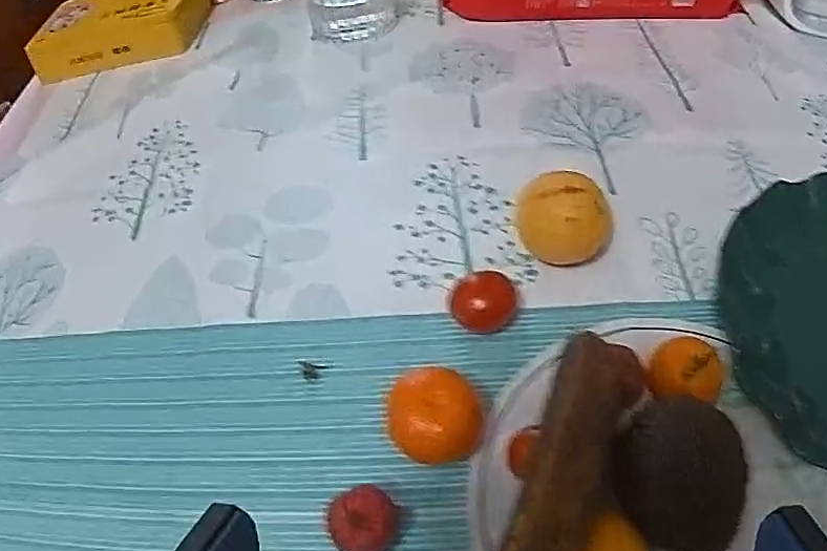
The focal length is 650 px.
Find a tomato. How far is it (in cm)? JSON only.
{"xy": [483, 299], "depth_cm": 33.2}
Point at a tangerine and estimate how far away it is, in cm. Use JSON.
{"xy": [432, 415], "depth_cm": 28.4}
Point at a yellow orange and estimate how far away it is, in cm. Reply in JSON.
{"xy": [564, 215], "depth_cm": 33.9}
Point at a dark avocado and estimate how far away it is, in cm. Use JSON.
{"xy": [679, 478], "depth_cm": 25.3}
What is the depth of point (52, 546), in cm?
26.9
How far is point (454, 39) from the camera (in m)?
0.517
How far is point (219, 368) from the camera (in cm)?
33.2
